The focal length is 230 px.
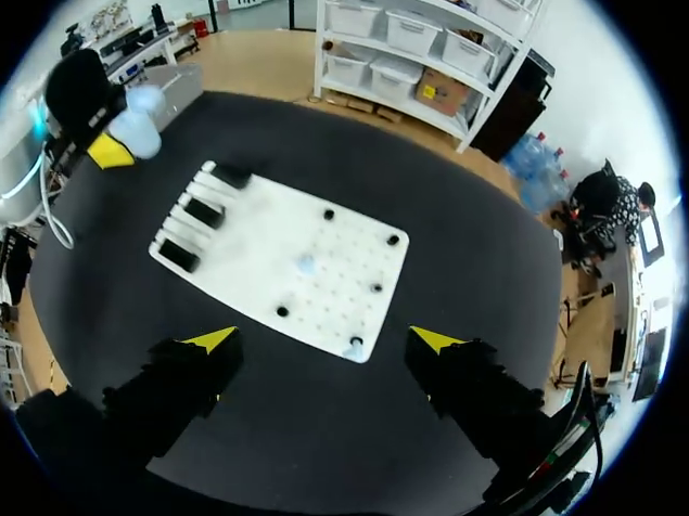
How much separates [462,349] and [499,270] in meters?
0.278

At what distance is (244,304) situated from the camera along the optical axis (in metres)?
0.220

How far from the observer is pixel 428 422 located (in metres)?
0.208

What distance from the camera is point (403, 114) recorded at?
1408 millimetres

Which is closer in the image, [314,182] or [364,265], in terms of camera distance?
[364,265]

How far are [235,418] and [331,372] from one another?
123 millimetres

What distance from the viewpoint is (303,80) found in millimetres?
1486

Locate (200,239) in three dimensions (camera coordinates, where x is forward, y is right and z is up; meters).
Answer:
(0.233, -0.170, 0.022)

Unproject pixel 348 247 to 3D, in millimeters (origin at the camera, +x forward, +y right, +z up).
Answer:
(256, 5, 11)

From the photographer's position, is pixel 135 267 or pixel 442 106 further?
pixel 442 106

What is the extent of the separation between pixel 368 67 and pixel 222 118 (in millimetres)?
1356

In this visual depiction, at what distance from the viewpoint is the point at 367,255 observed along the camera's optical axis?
256 millimetres

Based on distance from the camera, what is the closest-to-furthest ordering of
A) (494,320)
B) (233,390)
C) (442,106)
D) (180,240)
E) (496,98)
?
(233,390), (180,240), (494,320), (496,98), (442,106)

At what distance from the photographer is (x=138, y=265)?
215mm

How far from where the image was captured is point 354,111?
139.5cm

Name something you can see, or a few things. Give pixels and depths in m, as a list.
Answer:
- earbud (304, 263): 0.236 m
- board (259, 230): 0.248 m

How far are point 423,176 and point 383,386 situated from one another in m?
0.287

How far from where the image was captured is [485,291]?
269 millimetres
